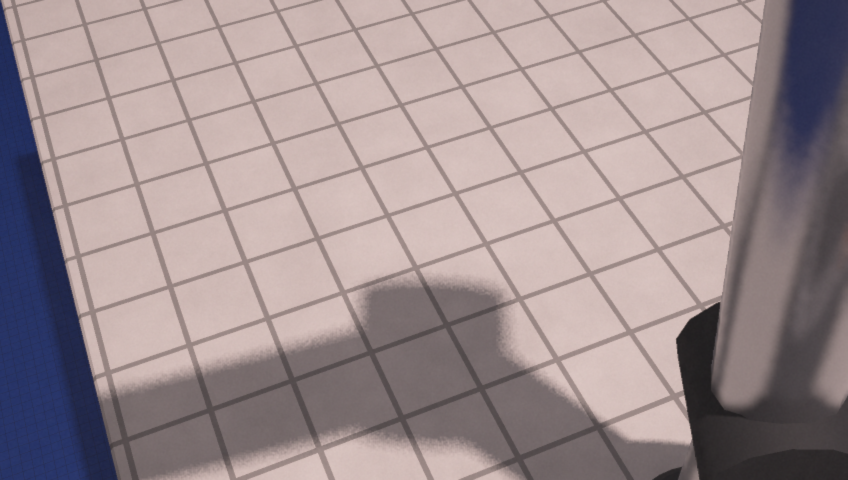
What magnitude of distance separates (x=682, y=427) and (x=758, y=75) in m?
0.35

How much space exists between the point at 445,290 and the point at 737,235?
1.135ft

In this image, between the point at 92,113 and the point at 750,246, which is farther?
the point at 92,113

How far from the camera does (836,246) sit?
303 millimetres

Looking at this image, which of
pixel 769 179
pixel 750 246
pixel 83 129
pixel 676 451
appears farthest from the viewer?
pixel 83 129

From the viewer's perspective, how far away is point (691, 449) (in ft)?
1.49

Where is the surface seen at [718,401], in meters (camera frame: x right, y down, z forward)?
(0.116, 0.064, 0.402)

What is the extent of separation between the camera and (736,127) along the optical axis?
2.493 feet

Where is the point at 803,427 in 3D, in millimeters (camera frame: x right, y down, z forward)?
(141, 70, 378)

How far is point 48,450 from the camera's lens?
1.57 metres

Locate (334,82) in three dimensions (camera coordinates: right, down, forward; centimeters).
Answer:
(-7.1, -12.5, 80.6)

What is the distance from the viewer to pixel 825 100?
26.5cm

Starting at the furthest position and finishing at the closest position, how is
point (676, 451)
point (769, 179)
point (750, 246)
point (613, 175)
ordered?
point (613, 175) → point (676, 451) → point (750, 246) → point (769, 179)

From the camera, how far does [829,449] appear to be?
37.2cm

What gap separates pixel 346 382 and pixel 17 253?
1.39 m

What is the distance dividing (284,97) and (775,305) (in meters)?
0.53

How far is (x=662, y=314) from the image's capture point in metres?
0.65

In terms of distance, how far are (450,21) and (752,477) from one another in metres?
0.55

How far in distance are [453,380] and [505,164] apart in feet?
0.62

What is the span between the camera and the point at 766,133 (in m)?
0.29

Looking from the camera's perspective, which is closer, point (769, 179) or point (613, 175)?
point (769, 179)

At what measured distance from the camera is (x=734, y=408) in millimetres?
391

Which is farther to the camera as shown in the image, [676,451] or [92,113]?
[92,113]
